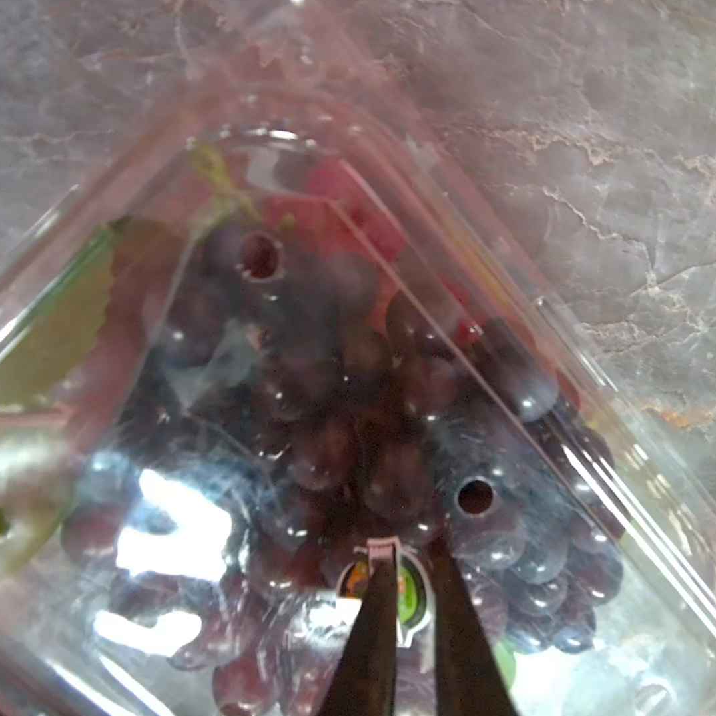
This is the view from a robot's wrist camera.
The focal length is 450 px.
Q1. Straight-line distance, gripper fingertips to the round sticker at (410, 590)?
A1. approx. 0.2 centimeters

